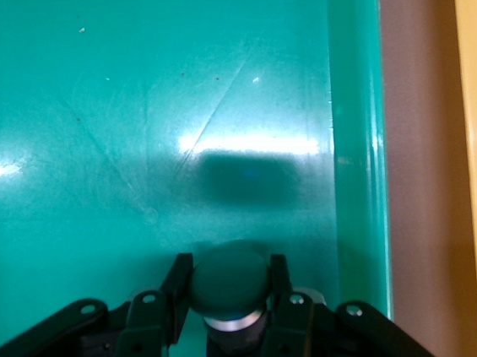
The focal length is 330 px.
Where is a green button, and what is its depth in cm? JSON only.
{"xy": [229, 289], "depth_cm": 13.0}
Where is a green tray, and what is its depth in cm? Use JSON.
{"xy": [181, 101], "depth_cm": 18.6}
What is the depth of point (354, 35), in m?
0.171
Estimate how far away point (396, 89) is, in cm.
18.3
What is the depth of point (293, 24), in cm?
18.6
